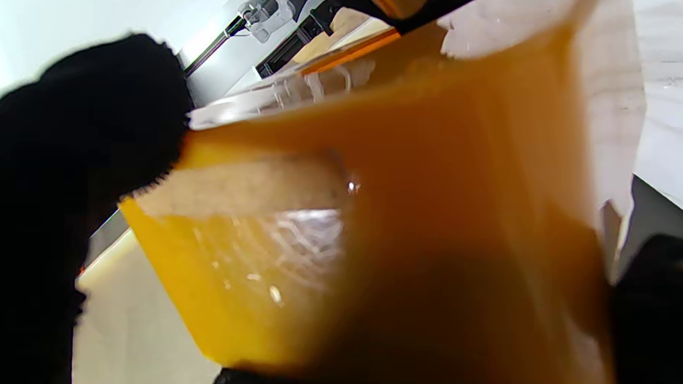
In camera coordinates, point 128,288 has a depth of 40 inches.
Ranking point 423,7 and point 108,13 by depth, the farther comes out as point 108,13.
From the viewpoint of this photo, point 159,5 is 44 inches away.
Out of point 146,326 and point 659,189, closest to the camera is point 659,189.
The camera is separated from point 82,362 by 39 inches.
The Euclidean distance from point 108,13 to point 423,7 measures 48 inches.
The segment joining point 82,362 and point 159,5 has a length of 36 inches.
